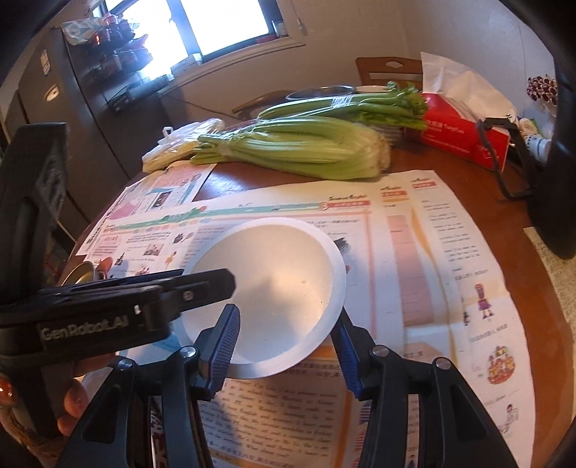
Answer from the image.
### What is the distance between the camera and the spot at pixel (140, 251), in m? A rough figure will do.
0.27 meters

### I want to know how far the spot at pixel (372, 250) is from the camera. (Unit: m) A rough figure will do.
0.18 meters

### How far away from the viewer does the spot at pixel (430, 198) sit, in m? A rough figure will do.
0.20 meters

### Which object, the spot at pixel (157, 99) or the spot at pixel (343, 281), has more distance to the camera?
the spot at pixel (157, 99)

